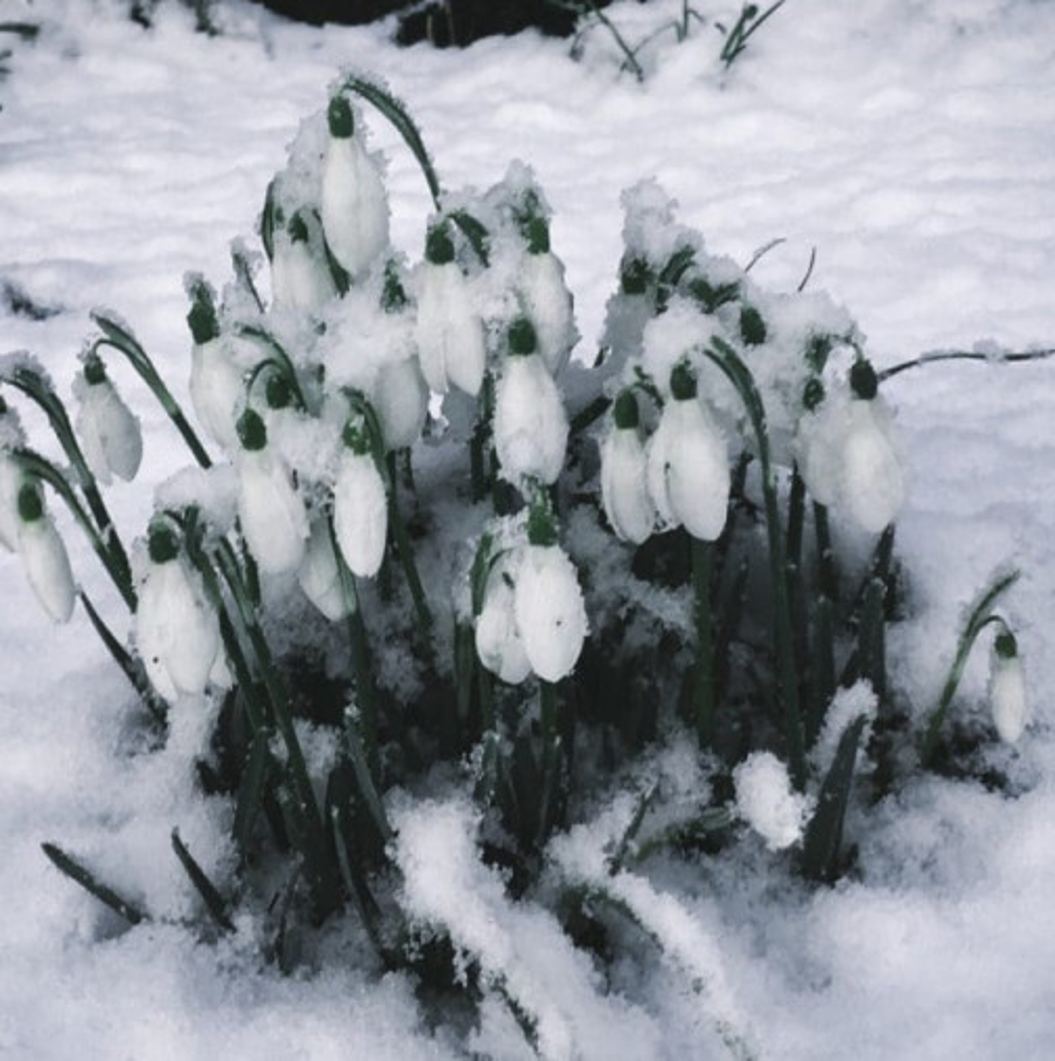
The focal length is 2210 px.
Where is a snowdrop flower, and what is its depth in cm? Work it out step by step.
Position in the image: (352, 195)
Edges: (340, 97), (361, 277)
Size in the image = √((361 − 340)² + (277 − 97)²) = 181 px
Real size ≈ 2.8 cm
Distance = focal length × real size ÷ size in the image = 2210 × 2.8 ÷ 181 = 34.2 cm
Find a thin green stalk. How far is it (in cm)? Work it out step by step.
Position in the image: (775, 553)
Edges: (721, 340), (804, 783)
Size in the image = √((804 − 721)² + (783 − 340)²) = 451 px
Real size ≈ 6.5 cm
Distance = focal length × real size ÷ size in the image = 2210 × 6.5 ÷ 451 = 31.9 cm
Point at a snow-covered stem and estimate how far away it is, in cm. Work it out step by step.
Position in the image: (961, 660)
Edges: (919, 760), (1007, 572)
Size in the image = √((1007 − 919)² + (760 − 572)²) = 208 px
Real size ≈ 3.4 cm
Distance = focal length × real size ÷ size in the image = 2210 × 3.4 ÷ 208 = 36.1 cm
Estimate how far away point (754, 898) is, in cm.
37.5
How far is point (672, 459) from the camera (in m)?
0.32
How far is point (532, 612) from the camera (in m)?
0.31
